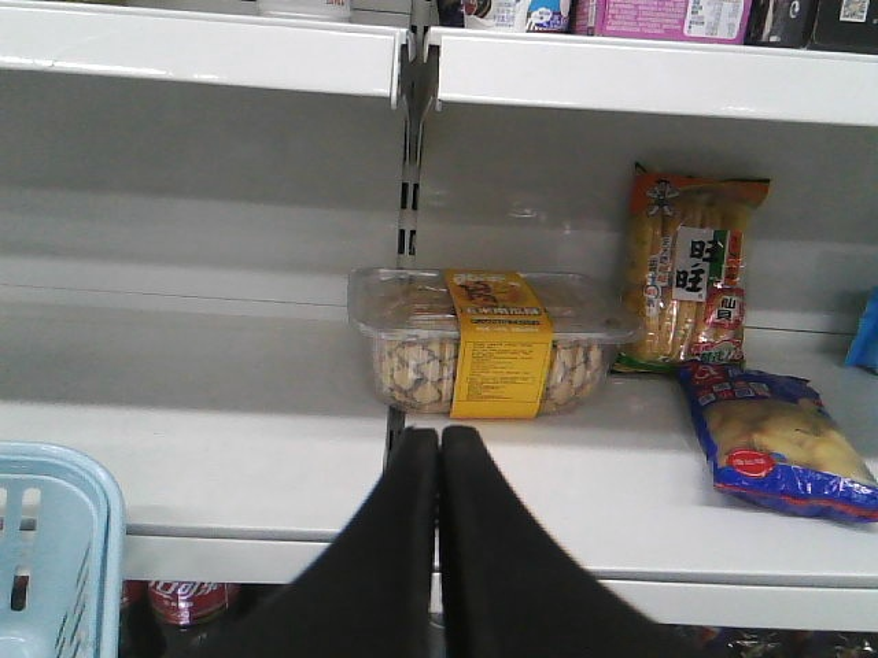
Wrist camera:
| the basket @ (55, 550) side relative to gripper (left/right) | Left. |
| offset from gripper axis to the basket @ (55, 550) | Left by 21.2cm, down by 19.2cm. |
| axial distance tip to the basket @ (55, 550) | 20.5cm. |
